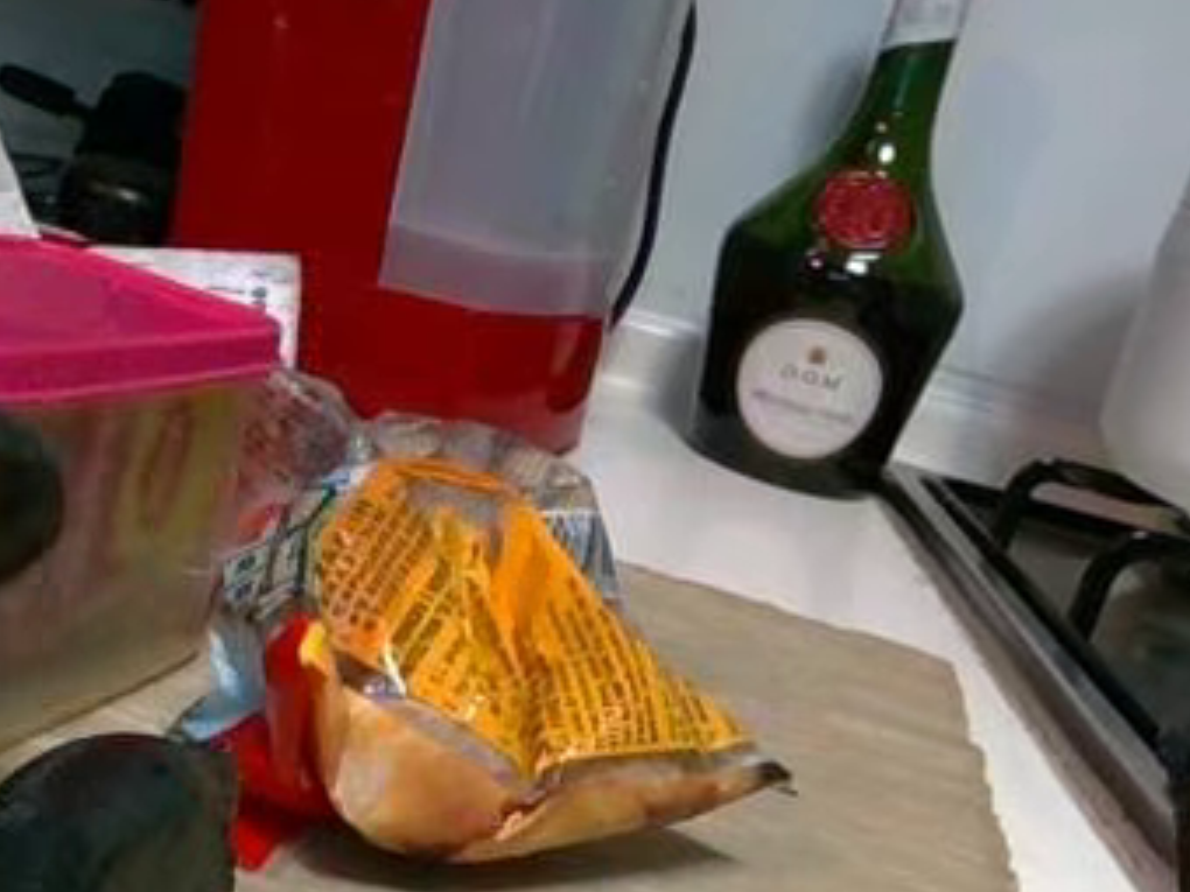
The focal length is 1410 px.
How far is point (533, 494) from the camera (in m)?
0.247
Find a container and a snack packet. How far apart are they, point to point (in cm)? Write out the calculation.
Container: at (131, 369), depth ≈ 20.6 cm
Snack packet: at (442, 683), depth ≈ 20.0 cm
Offset across the image ≈ 6.6 cm
Depth offset = 20.6 - 20.0 = 0.6 cm
Distance = √(offset across the image² + depth offset²) = √(6.6² + 0.6²) = 6.6 cm
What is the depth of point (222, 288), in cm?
41.8
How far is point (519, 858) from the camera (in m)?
0.228
